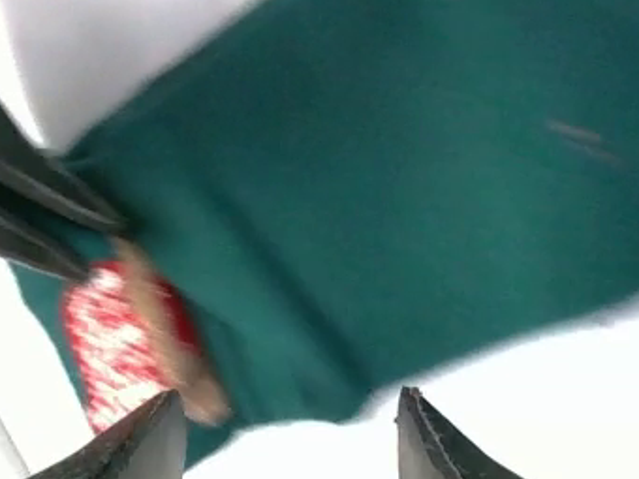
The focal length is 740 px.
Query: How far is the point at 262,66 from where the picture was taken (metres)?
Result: Approximately 0.157 m.
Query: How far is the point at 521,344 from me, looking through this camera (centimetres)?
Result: It's about 15.4 cm away.
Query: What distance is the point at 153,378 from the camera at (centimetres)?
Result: It's about 16.8 cm away.
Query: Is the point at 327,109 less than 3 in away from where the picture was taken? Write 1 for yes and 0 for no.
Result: 0
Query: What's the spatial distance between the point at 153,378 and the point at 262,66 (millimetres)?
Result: Estimated: 73 mm.
